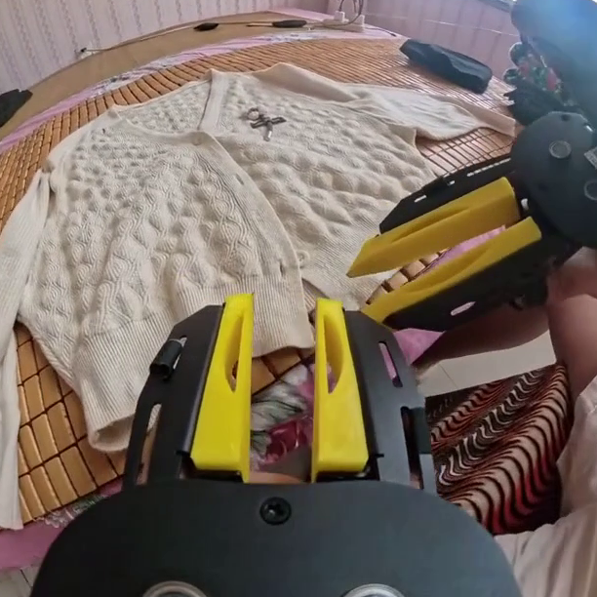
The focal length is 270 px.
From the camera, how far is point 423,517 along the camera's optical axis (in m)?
0.045

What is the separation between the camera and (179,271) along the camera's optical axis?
0.792ft

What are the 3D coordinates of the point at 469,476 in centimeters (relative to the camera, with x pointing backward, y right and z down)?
(-21.7, 17.8, 18.2)

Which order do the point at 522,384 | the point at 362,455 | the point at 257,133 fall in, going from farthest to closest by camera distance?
the point at 257,133, the point at 522,384, the point at 362,455

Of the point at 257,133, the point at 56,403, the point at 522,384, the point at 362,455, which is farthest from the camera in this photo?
the point at 257,133

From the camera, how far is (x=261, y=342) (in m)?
0.222

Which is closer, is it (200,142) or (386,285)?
(386,285)

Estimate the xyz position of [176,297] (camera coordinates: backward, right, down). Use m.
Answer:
(-0.230, -0.109, -0.001)

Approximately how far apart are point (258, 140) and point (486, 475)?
48.4cm

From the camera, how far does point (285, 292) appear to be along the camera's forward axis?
24.3cm

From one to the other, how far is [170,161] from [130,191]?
0.230 ft

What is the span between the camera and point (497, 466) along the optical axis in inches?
7.94

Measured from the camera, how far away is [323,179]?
12.49 inches

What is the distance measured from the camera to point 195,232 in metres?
0.263

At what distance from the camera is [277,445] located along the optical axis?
0.719 ft

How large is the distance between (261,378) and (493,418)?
0.295 meters

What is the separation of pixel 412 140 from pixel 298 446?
448mm

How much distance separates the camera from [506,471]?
19.2 cm

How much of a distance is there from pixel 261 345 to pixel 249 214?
13.9 centimetres

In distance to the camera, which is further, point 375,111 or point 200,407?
point 375,111

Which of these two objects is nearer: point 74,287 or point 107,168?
point 74,287

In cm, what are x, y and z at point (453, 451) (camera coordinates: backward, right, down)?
(-28.4, 19.5, 19.0)

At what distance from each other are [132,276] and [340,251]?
0.678 ft
